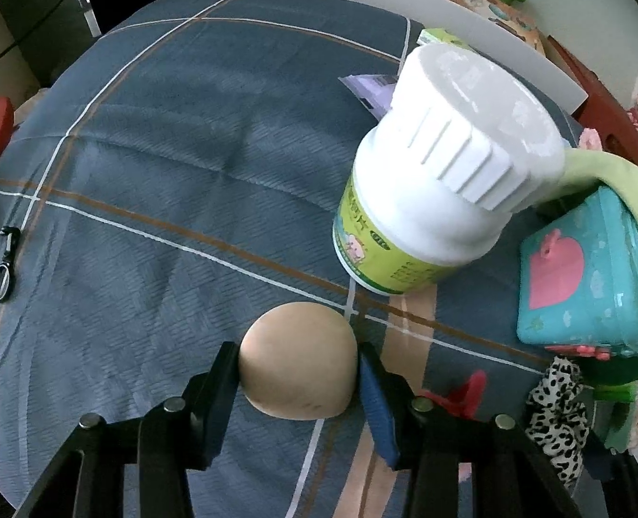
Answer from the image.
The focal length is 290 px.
farther from viewpoint the spot at pixel (431, 469) vs the beige squishy ball located at (298, 361) ... beige squishy ball located at (298, 361)
farther from camera (the plaid-covered worktop located at (163, 148) vs the white pill bottle located at (433, 176)) ... plaid-covered worktop
distance from camera to the spot at pixel (193, 433) (centimetres) ... 6.3
farther one between the spot at pixel (244, 320) and the spot at pixel (243, 131) ... spot at pixel (243, 131)
